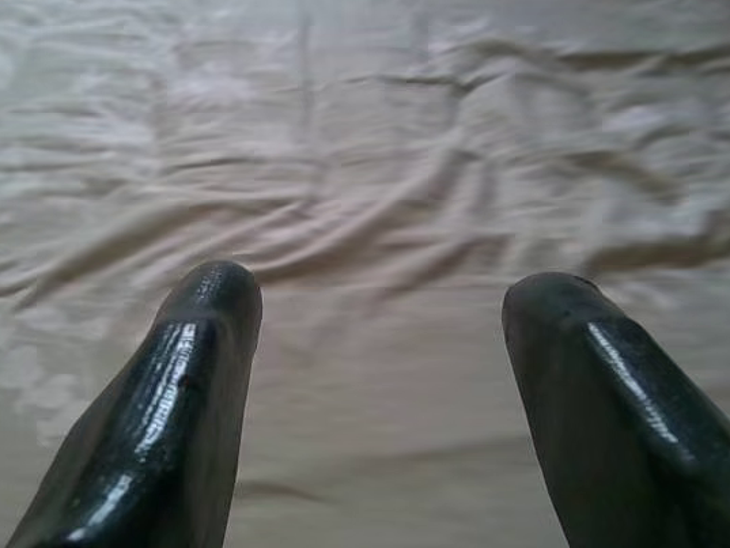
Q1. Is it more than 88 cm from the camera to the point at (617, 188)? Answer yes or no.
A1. no

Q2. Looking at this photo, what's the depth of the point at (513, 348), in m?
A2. around 0.102 m

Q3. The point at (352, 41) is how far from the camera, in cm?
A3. around 60.0 cm

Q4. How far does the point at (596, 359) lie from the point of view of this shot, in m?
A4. around 0.071 m

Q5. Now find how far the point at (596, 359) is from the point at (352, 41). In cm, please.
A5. around 59.5 cm

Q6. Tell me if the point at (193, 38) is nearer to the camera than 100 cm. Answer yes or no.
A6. yes

